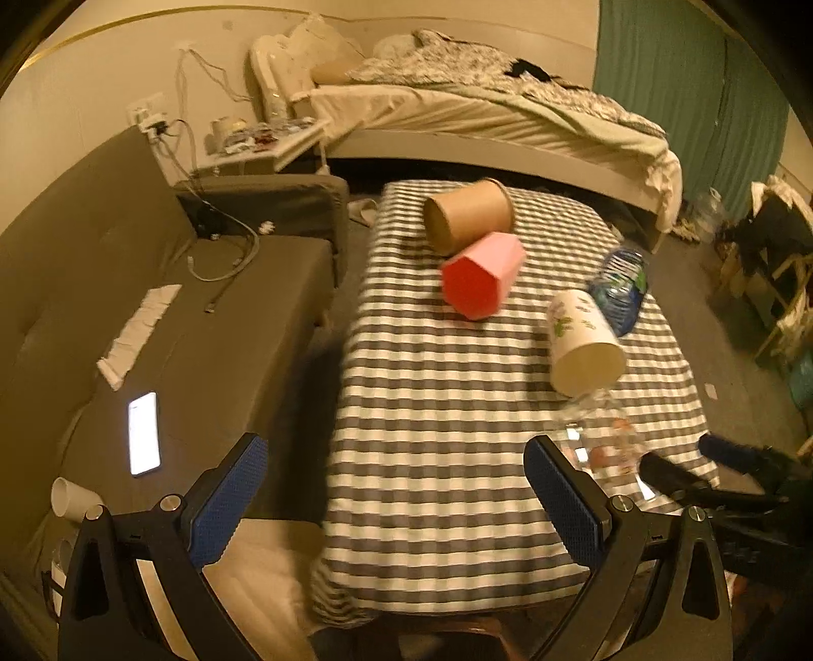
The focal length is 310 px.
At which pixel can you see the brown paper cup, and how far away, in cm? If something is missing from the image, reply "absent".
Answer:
(468, 216), 30.9 centimetres
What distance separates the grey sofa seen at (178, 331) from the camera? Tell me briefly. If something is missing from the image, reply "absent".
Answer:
57.1 centimetres or so.
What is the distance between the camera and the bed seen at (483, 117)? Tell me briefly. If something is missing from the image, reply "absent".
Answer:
Looks like 102.8 centimetres.
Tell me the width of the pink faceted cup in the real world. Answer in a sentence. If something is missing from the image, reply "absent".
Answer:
My estimate is 5.9 centimetres.
